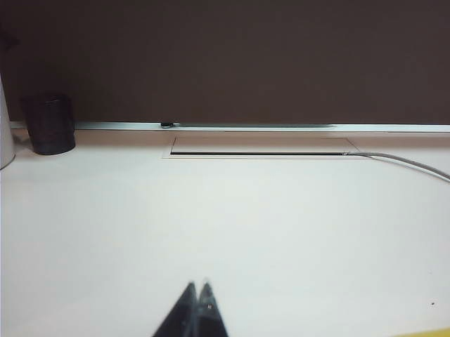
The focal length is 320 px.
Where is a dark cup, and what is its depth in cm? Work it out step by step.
Pixel: (47, 111)
Edges: (44, 94), (55, 153)
Apparent size = √((55 − 44)² + (153 − 94)²) = 60 px
Actual size ≈ 11.1 cm
Depth = focal length × actual size ÷ apparent size = 320 × 11.1 ÷ 60 = 59.2 cm
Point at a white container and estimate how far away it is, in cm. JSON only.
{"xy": [7, 151], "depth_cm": 55.0}
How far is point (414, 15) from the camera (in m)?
0.617
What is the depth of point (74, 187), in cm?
49.4
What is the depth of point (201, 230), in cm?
40.1
